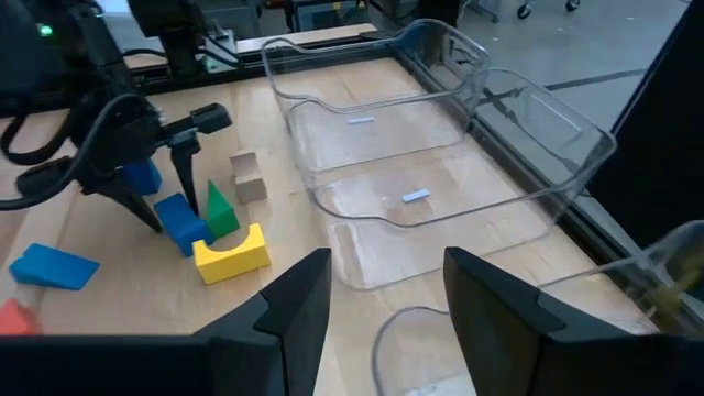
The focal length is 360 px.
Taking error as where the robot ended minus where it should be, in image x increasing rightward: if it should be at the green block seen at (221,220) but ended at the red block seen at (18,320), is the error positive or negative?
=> negative
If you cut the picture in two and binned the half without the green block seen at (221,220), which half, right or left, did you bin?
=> right
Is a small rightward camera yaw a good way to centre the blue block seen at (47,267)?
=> no
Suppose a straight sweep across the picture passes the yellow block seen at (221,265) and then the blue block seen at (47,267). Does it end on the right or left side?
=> left
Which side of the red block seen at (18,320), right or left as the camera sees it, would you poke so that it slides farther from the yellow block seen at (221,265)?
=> right
